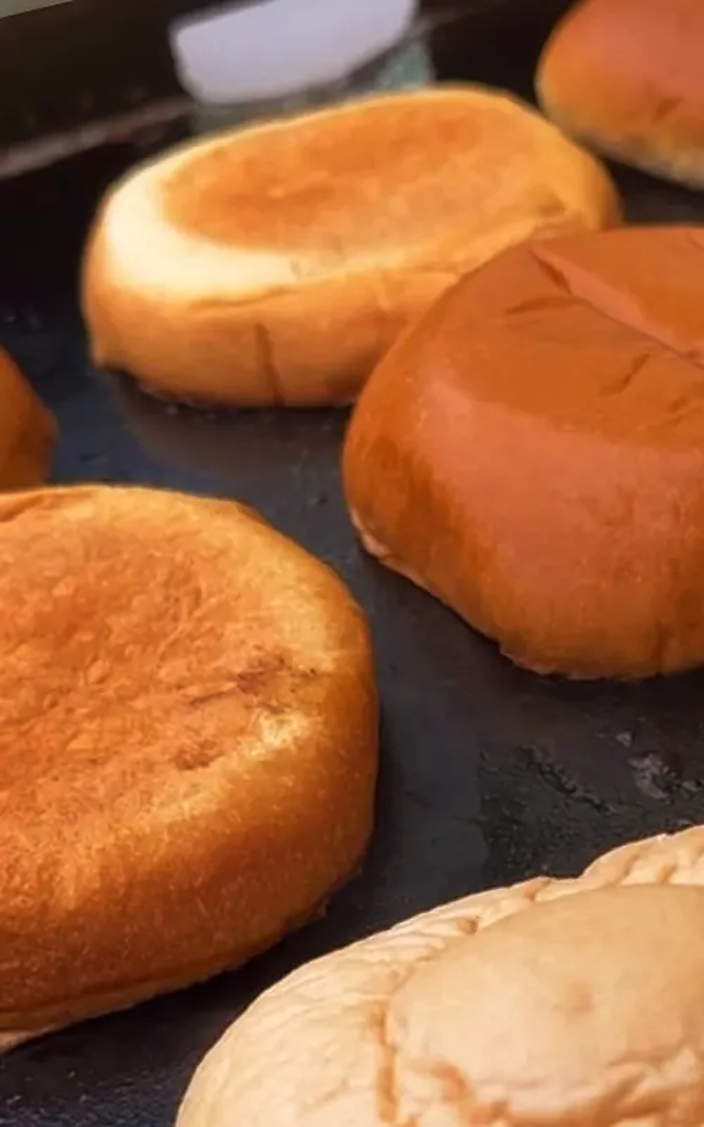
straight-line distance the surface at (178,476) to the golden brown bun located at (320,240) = 5.5 centimetres
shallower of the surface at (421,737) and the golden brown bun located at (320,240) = the surface at (421,737)
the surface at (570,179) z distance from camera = 55.4 centimetres
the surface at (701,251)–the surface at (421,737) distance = 10.6 centimetres
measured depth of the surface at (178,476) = 53.0 centimetres
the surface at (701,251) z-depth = 50.6 centimetres
